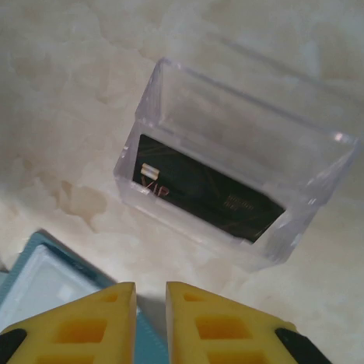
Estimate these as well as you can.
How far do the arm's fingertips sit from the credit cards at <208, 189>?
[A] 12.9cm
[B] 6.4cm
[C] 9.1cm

[C] 9.1cm

